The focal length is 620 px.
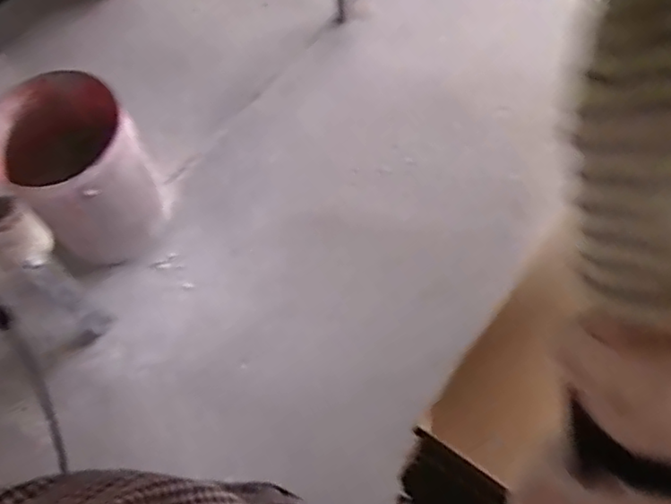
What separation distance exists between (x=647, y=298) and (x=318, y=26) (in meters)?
1.668

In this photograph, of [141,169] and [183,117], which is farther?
[183,117]

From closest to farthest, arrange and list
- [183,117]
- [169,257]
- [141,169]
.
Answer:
1. [141,169]
2. [169,257]
3. [183,117]

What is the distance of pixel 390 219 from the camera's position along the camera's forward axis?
1.607 metres

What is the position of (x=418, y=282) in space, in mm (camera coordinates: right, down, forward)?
(204, 76, 1528)

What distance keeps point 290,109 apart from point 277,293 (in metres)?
0.528

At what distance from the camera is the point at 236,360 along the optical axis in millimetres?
1376

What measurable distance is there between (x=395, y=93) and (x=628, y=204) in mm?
1582

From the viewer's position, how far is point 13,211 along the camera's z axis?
1.012 m

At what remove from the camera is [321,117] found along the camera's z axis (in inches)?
66.66

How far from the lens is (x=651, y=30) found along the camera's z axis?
0.480ft

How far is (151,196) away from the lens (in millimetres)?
1370

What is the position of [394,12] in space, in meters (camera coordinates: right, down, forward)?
(0.159, -0.645, 1.678)

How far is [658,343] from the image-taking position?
174 millimetres

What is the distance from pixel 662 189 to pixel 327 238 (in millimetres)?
1442

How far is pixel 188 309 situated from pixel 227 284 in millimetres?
104

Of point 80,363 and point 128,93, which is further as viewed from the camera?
point 128,93

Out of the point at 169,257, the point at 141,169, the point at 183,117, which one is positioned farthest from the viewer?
the point at 183,117

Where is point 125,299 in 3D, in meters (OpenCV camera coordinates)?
(-0.480, 0.108, 1.419)

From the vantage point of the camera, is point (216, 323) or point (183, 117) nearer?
point (216, 323)

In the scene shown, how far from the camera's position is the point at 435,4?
1646 millimetres

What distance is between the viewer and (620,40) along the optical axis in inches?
5.97

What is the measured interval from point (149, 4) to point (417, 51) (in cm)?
71.9
